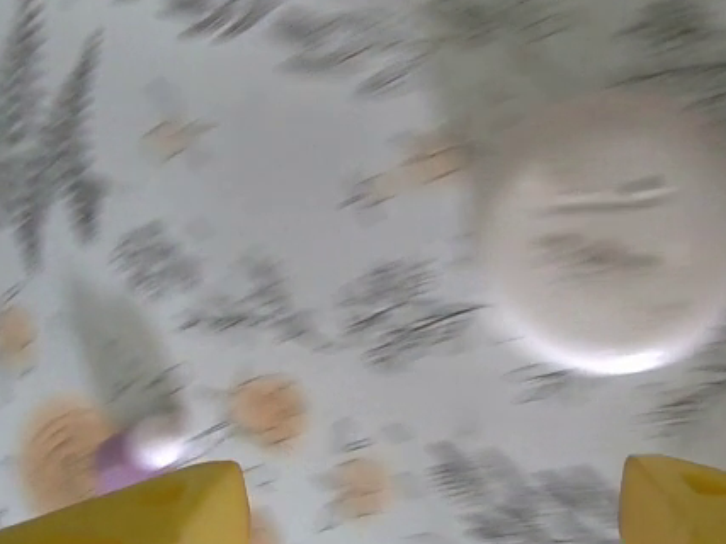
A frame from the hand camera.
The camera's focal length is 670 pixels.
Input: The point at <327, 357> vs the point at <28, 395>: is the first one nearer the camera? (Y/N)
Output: Y.
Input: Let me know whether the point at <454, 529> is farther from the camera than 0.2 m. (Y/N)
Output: N.
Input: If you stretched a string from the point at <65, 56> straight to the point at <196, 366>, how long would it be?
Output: 0.079 m.
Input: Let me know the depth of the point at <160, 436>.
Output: 0.165 m.
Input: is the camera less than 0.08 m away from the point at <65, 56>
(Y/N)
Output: N.
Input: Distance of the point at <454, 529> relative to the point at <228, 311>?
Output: 0.070 m.
